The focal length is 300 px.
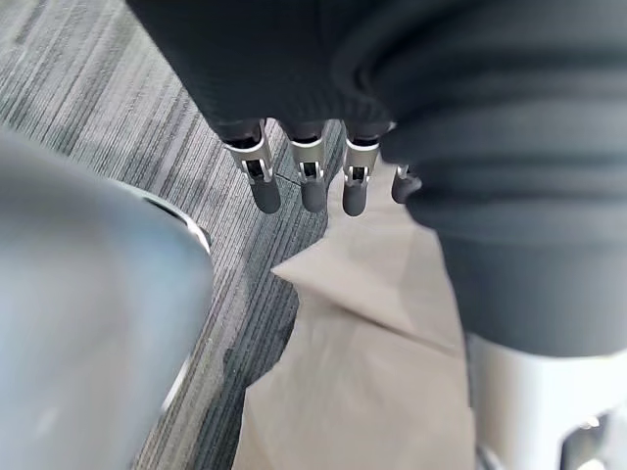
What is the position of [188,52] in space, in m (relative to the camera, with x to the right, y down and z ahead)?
(-0.029, -0.042, 0.065)

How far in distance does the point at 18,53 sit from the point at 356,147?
25.92 inches

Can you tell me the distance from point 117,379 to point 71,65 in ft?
1.87

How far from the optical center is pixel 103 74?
490 mm

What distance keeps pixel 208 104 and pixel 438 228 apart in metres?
0.07

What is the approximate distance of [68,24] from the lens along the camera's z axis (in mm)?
495

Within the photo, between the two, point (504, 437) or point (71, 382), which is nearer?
point (504, 437)

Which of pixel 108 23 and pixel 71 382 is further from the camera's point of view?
pixel 108 23

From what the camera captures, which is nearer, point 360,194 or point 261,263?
point 360,194

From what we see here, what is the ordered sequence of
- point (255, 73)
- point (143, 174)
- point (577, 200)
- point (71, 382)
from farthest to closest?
point (143, 174)
point (71, 382)
point (255, 73)
point (577, 200)

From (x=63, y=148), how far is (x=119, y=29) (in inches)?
9.18

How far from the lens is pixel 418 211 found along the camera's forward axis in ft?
0.20

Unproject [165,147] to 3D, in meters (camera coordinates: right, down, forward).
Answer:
(-0.266, -0.164, 0.505)

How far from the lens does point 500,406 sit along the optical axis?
0.203 ft

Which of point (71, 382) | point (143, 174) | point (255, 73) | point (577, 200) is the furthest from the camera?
point (143, 174)

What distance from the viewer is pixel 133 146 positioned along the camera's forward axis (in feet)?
1.61

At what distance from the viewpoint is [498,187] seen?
5.0cm

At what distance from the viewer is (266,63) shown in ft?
0.21

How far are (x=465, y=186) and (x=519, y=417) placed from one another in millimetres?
48

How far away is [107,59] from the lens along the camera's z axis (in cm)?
49.8

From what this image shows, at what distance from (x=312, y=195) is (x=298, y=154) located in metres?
0.03

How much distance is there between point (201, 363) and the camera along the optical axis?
513mm

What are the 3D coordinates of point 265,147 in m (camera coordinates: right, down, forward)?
(-0.027, -0.045, 0.139)
